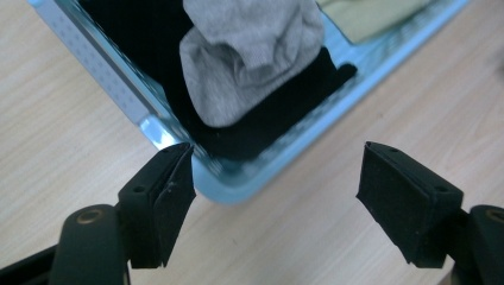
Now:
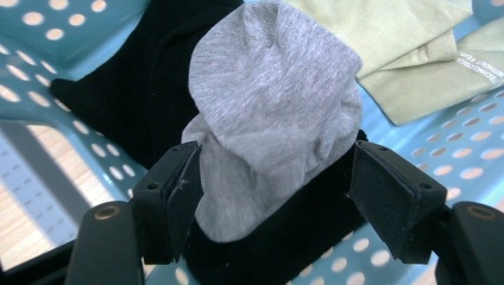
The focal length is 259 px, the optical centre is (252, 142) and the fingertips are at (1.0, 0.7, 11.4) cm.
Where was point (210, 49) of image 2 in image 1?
out of view
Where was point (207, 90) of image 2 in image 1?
[197, 6]
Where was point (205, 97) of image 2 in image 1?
[196, 12]
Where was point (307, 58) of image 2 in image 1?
out of view
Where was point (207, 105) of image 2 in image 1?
[198, 17]
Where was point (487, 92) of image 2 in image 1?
[422, 7]
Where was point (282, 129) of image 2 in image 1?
[256, 32]
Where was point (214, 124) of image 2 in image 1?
[204, 28]
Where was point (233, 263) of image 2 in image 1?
[223, 135]
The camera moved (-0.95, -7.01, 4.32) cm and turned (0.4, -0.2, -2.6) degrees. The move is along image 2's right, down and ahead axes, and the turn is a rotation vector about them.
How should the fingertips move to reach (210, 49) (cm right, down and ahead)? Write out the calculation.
Match in image 1: out of view, so can't triangulate
Depth by eye ≈ 14.7 cm
Right of the camera = (x - centre x) * depth / focal length = (210 - 252) * 14.7 / 259 = -2.4 cm
Down from the camera = (y - centre y) * depth / focal length = (49 - 142) * 14.7 / 259 = -5.3 cm
From the fingertips = (right, down, depth) - fingertips = (-2.4, -5.3, 14.7) - (1.0, 0.7, 11.4) = (-3.4, -6.0, 3.3) cm
If I closed now, would that point be between the fingertips? no
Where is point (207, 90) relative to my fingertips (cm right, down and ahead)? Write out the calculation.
Match in image 1: (197, 6)
Lens distortion: small
Corrected for the turn = (197, 6) rotated by (-0.4, 0.2, 2.6) degrees = (204, 6)
Parallax in y = 6 - 90 = -84 px
Pixels from centre = 6 - 142 = -136 px
Depth = (focal length * move down - pixels from centre * move ahead) / parallax = (259 * (-7.01) - (-136) * 4.32) / (-84) = (-1815.59 - (-587.52)) / (-84) = -1228.07 / (-84) = 14.6 cm
Right of the camera = (x - centre x) * depth / focal length = (207 - 252) * 14.6 / 259 = -2.5 cm
Down from the camera = (y - centre y) * depth / focal length = (90 - 142) * 14.6 / 259 = -2.9 cm
From the fingertips = (right, down, depth) - fingertips = (-2.5, -2.9, 14.6) - (1.0, 0.7, 11.4) = (-3.5, -3.6, 3.2) cm
If I closed now, would that point be between the fingertips? no
